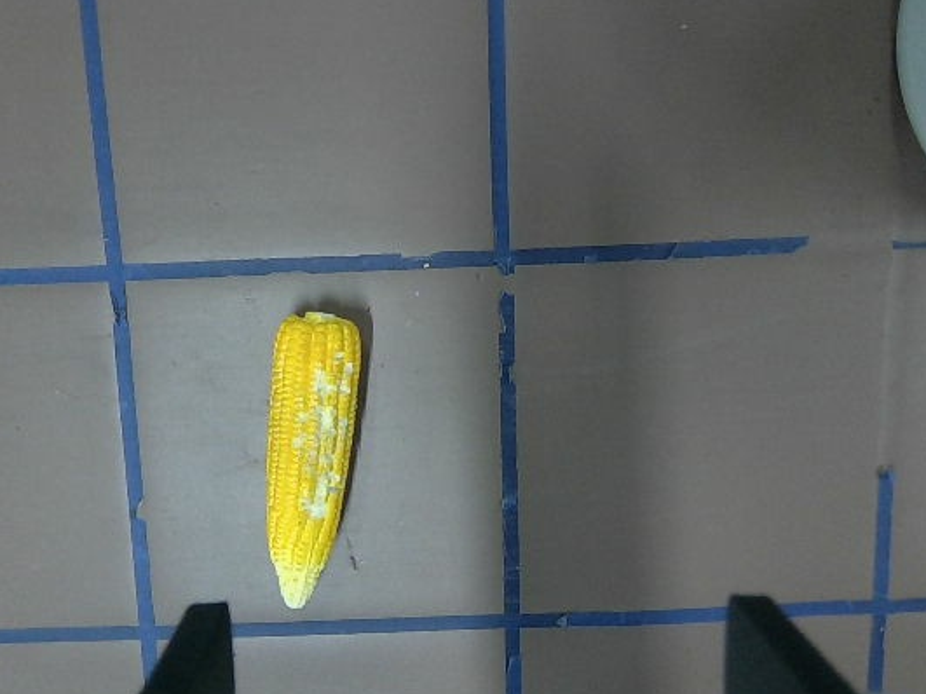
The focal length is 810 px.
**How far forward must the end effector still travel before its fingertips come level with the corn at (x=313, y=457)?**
Around 0.308 m to go.

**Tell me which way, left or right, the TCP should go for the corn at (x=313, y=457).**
Left, no doubt.

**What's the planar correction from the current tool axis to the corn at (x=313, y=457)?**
Move the gripper 0.071 m to the left and 0.053 m down.

